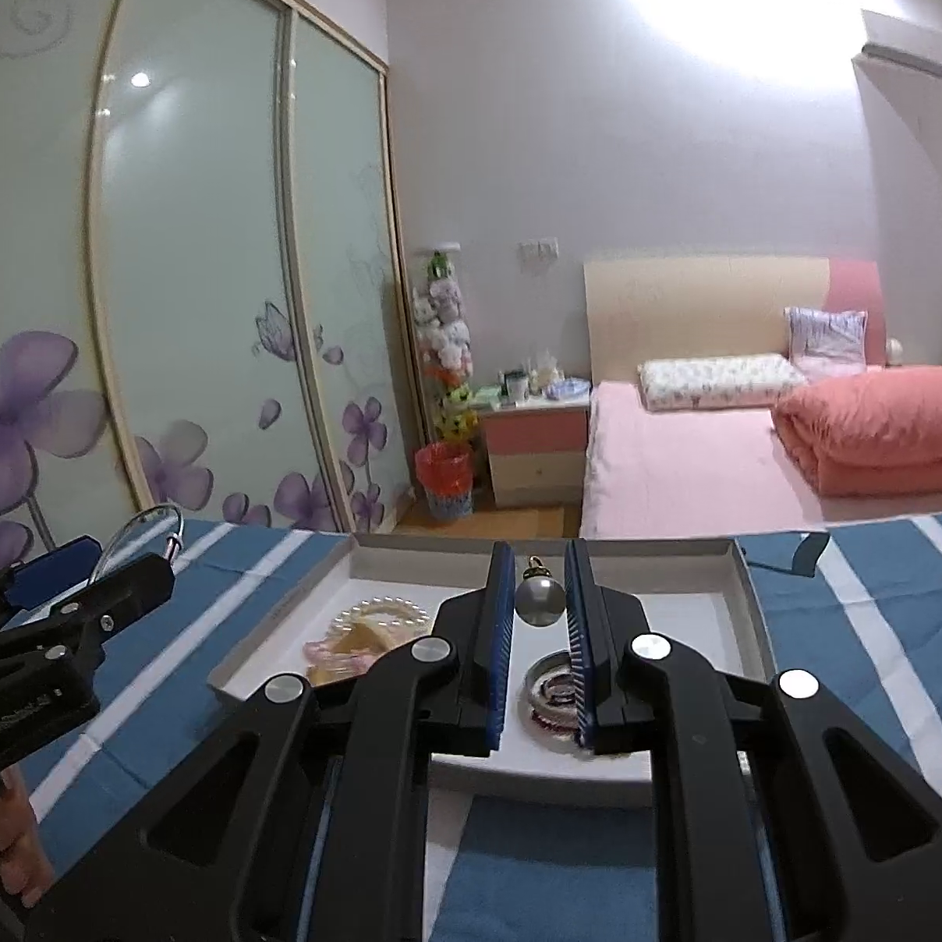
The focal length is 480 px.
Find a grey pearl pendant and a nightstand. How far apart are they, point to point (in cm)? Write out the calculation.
Grey pearl pendant: at (541, 600), depth ≈ 12.0 cm
Nightstand: at (533, 451), depth ≈ 204.4 cm
Difference in the image plane ≈ 3.9 cm
Depth difference = 204.4 - 12.0 = 192.4 cm
Total distance = √(difference in the image plane² + depth difference²) = √(3.9² + 192.4²) = 192.4 cm
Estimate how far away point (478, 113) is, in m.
1.952
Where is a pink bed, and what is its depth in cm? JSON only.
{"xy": [697, 466], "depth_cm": 128.6}
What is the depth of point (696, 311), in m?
2.031
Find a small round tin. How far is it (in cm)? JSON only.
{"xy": [557, 689], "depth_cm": 25.2}
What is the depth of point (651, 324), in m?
2.081
